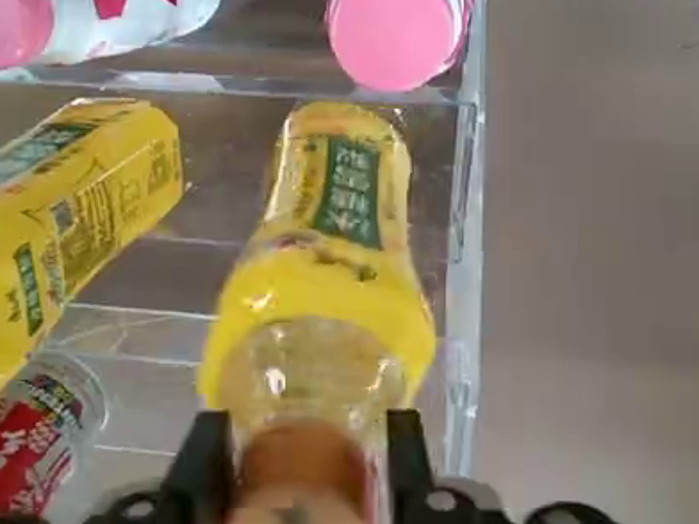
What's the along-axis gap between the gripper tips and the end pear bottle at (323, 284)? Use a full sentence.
Projected onto the approach axis, the distance from the fingertips to the end pear bottle at (323, 284) comes to 24 millimeters.
